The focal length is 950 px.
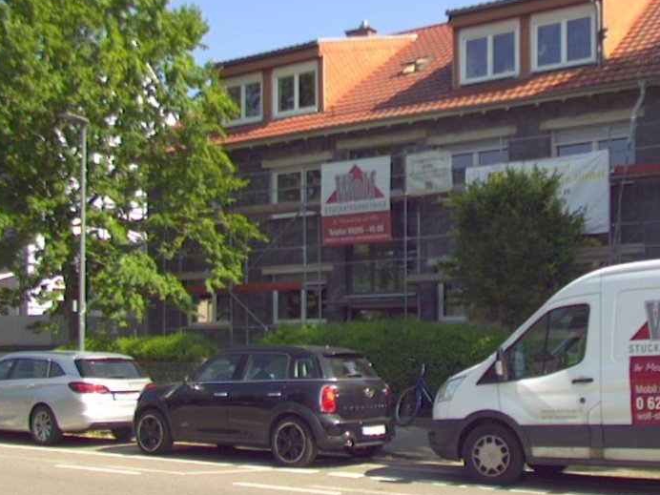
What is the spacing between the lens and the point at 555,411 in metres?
10.0

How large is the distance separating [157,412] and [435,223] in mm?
11509

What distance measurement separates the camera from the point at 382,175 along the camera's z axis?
2339 centimetres

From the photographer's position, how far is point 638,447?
31.2ft

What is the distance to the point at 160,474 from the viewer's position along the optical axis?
11.4 meters

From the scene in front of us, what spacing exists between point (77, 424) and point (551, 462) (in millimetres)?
7660

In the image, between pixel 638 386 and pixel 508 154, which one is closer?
pixel 638 386

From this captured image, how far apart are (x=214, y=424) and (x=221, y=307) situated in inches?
596

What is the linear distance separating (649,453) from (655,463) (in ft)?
0.40

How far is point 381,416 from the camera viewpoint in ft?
40.5

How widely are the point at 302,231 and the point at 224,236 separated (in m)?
3.11

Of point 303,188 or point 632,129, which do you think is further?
point 303,188

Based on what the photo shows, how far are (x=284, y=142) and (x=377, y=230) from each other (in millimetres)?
3955

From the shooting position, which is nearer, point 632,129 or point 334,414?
point 334,414

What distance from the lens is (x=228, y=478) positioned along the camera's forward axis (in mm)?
11059

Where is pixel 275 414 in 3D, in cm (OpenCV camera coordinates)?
(-70, 209, 1214)

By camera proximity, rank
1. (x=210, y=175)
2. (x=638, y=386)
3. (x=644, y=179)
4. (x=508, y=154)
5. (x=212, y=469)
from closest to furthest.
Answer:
(x=638, y=386) < (x=212, y=469) < (x=644, y=179) < (x=508, y=154) < (x=210, y=175)

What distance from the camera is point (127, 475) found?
37.4 ft

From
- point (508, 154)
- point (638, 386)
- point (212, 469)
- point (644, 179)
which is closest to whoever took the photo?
point (638, 386)

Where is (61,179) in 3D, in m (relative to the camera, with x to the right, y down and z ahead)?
(-5.78, -1.39, 20.89)

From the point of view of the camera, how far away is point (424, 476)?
1123 centimetres

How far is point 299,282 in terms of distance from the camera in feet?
85.1

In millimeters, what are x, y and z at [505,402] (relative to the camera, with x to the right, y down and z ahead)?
(1931, 1656, 10306)
